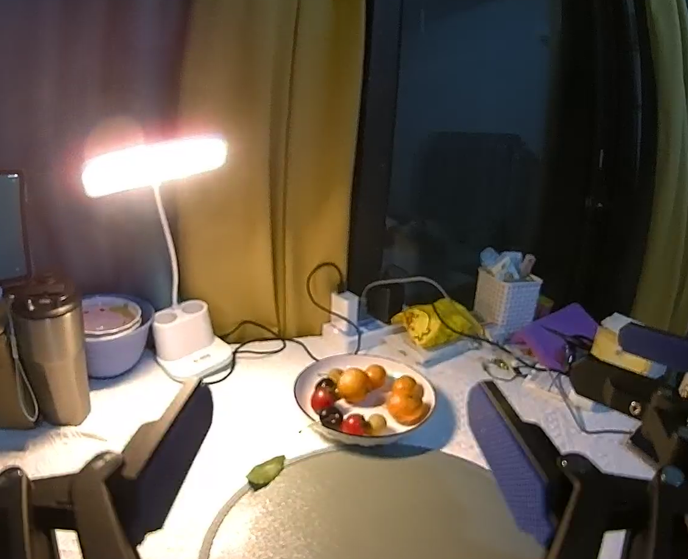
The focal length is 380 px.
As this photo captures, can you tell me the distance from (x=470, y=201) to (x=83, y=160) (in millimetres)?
762

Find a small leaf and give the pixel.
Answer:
(265,470)

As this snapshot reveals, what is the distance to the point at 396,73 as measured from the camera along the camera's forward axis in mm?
602

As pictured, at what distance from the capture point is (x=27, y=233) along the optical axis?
393 mm

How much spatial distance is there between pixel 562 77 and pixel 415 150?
63.9 centimetres

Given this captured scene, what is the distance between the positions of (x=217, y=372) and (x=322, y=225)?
0.269m

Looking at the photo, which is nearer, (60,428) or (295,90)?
(60,428)

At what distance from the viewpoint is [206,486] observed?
0.306 meters

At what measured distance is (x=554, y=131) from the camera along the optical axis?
891mm

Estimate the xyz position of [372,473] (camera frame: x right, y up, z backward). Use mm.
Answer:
(30, -199, -348)

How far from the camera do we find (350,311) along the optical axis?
0.601 meters

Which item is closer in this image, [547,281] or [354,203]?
[354,203]

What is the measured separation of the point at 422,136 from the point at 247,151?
368mm

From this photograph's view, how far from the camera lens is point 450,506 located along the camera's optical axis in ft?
0.993

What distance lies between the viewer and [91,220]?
0.467 meters

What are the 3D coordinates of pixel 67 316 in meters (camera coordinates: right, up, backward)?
(-0.285, -0.037, -0.308)

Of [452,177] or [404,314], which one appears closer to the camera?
[404,314]

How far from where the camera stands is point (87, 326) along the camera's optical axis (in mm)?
417
